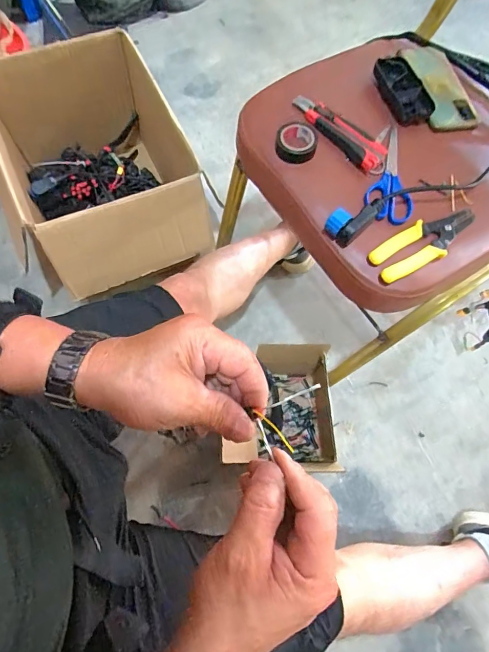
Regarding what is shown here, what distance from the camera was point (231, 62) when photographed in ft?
3.94

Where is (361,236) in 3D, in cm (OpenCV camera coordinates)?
(14.5, -11.1, 50.3)

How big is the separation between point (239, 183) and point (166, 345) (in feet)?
1.98

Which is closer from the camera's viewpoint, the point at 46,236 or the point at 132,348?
the point at 132,348

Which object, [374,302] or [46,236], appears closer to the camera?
[374,302]

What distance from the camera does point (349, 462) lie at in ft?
2.73

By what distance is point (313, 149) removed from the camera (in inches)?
20.91

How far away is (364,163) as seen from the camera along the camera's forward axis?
52.1 centimetres

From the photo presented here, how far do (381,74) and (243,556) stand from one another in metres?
0.64

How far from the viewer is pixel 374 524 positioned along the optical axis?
2.630ft

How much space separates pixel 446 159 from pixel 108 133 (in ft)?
2.44

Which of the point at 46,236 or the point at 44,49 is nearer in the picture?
the point at 46,236

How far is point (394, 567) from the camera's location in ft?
1.94

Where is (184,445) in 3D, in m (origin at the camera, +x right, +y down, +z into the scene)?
(-0.118, 0.233, 0.787)

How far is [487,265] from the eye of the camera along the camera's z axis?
57.0 cm

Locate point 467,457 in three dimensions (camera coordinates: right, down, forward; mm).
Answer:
(462, 273, 848)

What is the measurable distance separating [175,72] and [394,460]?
1188mm

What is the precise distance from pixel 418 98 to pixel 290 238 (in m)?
0.35

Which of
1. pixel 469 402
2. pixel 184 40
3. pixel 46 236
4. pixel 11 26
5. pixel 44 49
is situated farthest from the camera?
pixel 184 40

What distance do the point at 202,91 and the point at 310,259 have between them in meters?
0.64

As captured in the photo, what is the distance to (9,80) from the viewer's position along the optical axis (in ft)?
2.57

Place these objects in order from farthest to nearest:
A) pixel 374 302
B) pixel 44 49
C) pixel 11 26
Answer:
pixel 11 26 → pixel 44 49 → pixel 374 302

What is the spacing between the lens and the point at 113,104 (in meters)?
0.89
